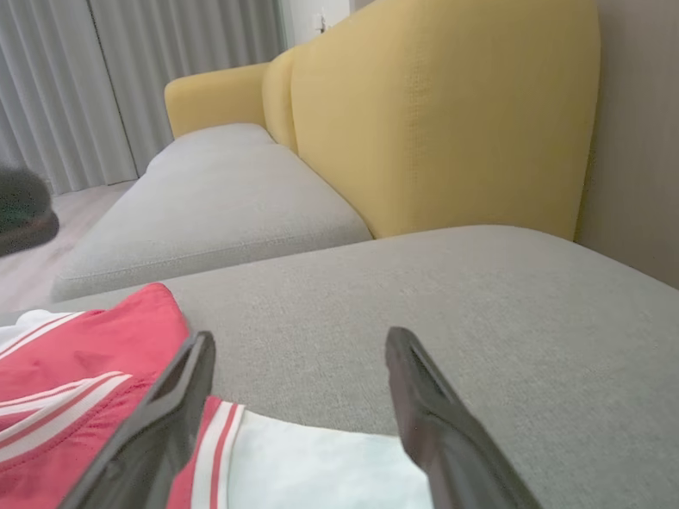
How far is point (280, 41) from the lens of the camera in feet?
12.012

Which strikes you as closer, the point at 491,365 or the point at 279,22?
the point at 491,365

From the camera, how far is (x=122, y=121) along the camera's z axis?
352.5 cm

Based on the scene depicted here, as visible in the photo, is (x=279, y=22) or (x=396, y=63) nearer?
(x=396, y=63)

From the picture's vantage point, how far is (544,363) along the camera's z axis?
0.285m

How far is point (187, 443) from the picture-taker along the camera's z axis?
0.080 m

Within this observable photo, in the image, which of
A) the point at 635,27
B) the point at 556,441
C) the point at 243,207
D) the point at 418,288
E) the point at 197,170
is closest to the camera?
the point at 556,441

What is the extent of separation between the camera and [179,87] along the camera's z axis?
276.9 centimetres

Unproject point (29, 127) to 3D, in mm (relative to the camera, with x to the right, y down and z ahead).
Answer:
(-2521, -1054, 3329)

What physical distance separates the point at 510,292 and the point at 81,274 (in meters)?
0.631

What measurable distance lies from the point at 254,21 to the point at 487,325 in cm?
384.6

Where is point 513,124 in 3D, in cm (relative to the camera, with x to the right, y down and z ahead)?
(24.5, -18.2, 65.6)

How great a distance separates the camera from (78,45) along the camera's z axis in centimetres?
326.6

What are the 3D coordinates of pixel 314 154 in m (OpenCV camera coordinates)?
(-0.077, -0.297, 1.319)

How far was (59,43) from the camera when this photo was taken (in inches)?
126.82

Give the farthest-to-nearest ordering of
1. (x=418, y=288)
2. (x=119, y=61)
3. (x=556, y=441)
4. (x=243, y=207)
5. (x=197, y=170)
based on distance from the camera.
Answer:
(x=119, y=61), (x=197, y=170), (x=243, y=207), (x=418, y=288), (x=556, y=441)

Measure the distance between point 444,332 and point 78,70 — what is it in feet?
13.037

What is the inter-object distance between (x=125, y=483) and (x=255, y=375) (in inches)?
8.96

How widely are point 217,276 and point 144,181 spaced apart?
947 millimetres

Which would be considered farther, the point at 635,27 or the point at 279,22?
the point at 279,22

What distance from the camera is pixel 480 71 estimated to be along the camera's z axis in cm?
62.3

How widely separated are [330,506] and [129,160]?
3998mm

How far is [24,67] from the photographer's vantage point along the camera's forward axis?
319.8 centimetres
